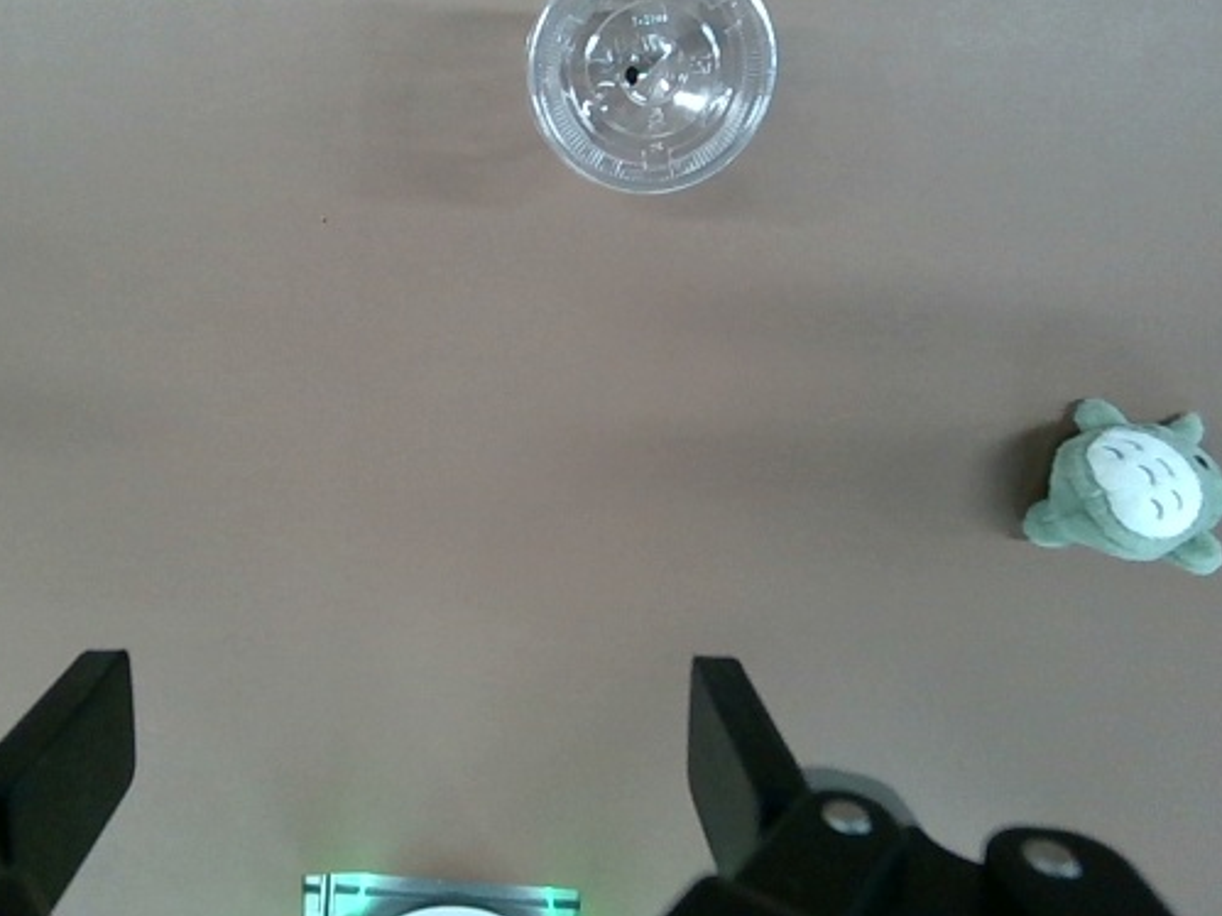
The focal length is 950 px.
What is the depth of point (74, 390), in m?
0.566
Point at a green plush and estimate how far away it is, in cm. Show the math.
Position in the image: (1132, 488)
Endpoints: (1121, 557), (1145, 425)
Apparent span = √((1145 − 1121)² + (557 − 425)²) = 134 px
Actual span ≈ 7.6 cm
Depth = focal length × actual span ÷ apparent span = 950 × 7.6 ÷ 134 = 53.9 cm
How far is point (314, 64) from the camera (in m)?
0.513
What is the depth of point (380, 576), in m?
0.600
